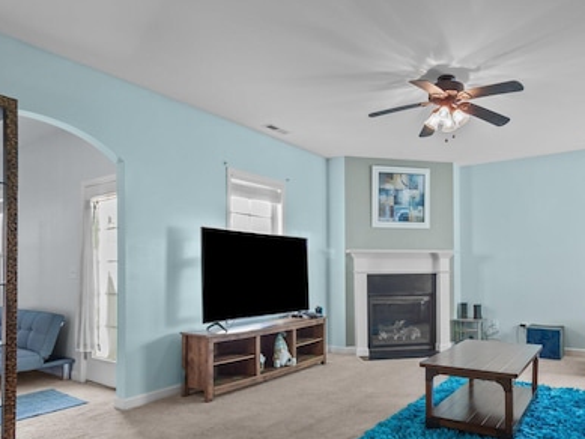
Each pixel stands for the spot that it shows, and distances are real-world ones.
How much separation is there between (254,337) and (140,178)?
5.69 feet

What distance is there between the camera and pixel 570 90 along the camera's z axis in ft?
11.8

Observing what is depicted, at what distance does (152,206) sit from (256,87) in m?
1.34

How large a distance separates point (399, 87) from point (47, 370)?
477 cm

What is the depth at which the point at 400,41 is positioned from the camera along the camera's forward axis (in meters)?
3.02

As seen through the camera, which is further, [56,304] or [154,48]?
[56,304]

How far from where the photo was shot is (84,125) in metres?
3.68

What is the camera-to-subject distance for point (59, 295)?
17.5 feet

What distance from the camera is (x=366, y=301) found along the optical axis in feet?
18.4

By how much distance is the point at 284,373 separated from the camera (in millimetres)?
4556

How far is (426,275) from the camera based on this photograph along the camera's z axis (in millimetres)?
5795

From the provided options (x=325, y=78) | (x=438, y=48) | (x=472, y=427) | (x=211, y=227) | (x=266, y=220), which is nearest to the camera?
(x=472, y=427)

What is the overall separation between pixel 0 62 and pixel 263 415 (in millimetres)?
2966

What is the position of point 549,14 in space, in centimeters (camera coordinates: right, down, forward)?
(153, -121, 258)

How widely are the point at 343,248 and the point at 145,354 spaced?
284 centimetres

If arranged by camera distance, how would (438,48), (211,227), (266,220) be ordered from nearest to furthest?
(438,48), (211,227), (266,220)

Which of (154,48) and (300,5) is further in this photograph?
(154,48)

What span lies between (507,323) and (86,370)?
5.22 m

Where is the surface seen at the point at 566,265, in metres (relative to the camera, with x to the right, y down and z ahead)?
(3.58, 0.59, 5.32)

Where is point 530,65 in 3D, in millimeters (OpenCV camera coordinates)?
(1768, -1135, 3217)

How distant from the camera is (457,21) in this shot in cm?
274

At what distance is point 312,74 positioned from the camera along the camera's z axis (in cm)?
362

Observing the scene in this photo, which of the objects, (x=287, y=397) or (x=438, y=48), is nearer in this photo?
(x=438, y=48)
